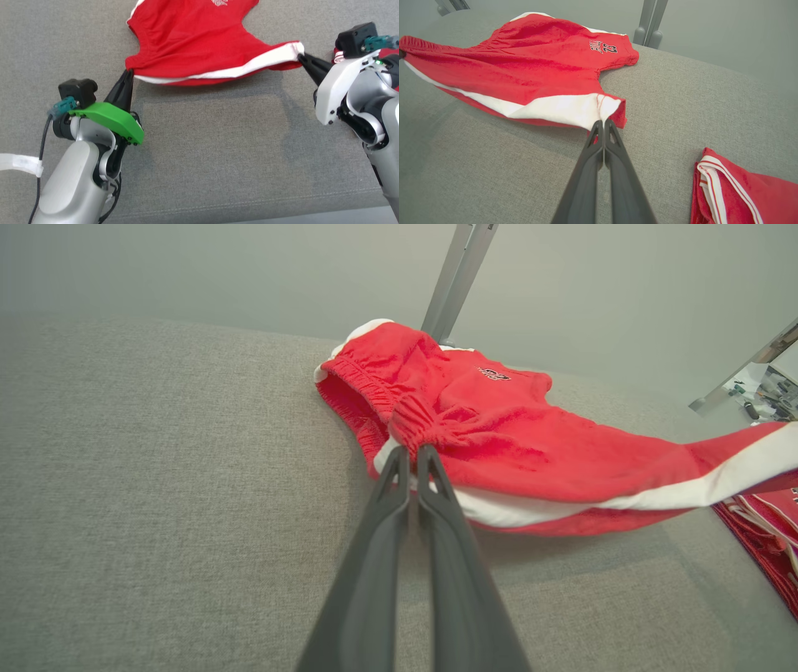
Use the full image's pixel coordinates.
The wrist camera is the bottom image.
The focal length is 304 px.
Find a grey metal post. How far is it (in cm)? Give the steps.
Position in the image: (458, 274)
Opposite edges: (440, 271), (471, 285)
Size in the image = √((471 - 440)² + (285 - 271)²) = 34 px
Real size ≈ 6.9 cm
Distance = focal length · real size / size in the image = 304 · 6.9 / 34 = 61.7 cm
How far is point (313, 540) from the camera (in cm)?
18.0
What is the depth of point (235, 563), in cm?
16.1
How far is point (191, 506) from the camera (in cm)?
17.4
